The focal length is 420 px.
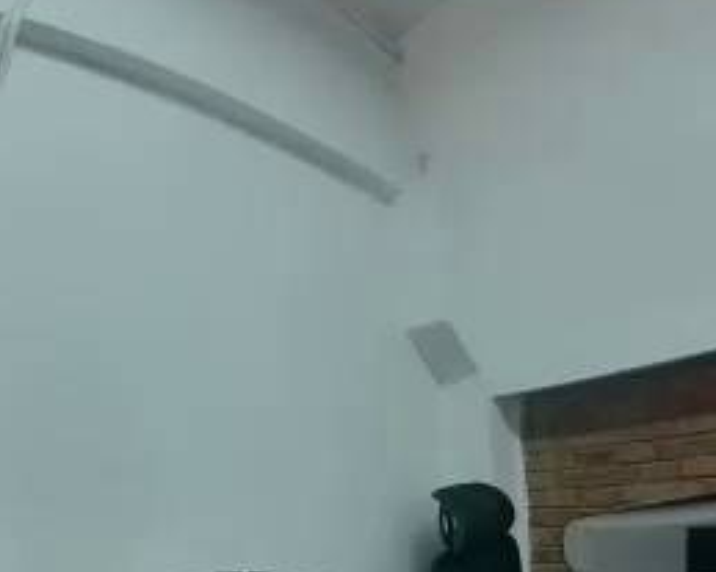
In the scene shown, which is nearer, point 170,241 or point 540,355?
point 170,241

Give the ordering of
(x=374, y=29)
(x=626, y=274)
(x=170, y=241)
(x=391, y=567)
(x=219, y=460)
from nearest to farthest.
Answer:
(x=219, y=460)
(x=170, y=241)
(x=391, y=567)
(x=626, y=274)
(x=374, y=29)

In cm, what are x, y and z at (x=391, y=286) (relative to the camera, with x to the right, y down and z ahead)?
(11.3, -0.1, 146.5)

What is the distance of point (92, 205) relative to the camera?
753 millimetres

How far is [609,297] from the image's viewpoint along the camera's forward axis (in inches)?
49.38

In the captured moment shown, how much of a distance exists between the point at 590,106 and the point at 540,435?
1.143m

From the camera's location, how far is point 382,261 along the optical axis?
4.866 ft

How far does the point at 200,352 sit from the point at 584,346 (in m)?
1.107

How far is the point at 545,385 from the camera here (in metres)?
1.286

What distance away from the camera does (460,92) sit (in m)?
1.831

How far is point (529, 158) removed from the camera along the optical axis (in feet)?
5.060

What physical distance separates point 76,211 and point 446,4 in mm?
2102

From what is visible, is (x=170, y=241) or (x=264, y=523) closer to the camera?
(x=264, y=523)

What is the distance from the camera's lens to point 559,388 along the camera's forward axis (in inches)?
55.07

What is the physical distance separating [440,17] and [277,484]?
2236mm

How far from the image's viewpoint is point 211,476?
2.374 ft

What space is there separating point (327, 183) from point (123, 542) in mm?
1213

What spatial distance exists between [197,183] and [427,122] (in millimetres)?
1240

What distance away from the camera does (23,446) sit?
488 millimetres

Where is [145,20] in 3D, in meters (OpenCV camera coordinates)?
(-0.544, -0.779, 1.010)

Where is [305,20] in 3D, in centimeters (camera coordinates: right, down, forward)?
(-17.0, -114.1, 169.7)

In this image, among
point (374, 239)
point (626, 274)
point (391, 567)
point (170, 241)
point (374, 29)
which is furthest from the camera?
point (374, 29)

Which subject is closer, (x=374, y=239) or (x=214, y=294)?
(x=214, y=294)
